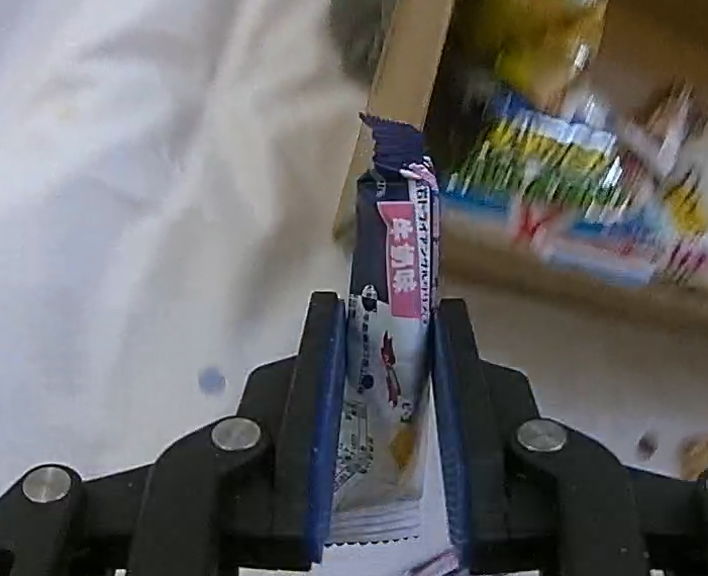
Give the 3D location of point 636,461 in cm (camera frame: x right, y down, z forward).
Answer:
(12.9, 8.6, 26.3)

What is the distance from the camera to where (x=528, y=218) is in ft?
0.76

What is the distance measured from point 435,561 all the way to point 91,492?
0.591 feet

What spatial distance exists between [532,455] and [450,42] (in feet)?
0.72

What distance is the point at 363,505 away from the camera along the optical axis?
121 mm

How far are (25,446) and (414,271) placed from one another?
0.564 feet

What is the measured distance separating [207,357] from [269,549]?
0.17 meters

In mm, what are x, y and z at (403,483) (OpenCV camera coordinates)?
(9, 40, 121)

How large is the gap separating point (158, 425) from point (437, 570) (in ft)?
0.39

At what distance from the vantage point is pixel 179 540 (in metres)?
0.07

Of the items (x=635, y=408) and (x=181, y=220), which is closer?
(x=181, y=220)

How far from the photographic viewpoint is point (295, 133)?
0.27 meters

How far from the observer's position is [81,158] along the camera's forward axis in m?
0.24

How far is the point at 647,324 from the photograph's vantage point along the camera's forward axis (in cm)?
28.7

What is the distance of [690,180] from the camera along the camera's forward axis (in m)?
0.26

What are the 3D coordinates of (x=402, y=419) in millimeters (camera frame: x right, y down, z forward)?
(9, 26, 118)

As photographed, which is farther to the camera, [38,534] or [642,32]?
[642,32]

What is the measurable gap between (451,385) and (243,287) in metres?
0.16

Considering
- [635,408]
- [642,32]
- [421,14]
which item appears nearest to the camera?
[421,14]

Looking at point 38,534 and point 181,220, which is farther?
point 181,220

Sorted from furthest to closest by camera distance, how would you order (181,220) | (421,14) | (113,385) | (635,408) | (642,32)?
(642,32) → (635,408) → (181,220) → (113,385) → (421,14)

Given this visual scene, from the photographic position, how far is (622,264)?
0.787 ft

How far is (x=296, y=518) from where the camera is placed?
0.07m
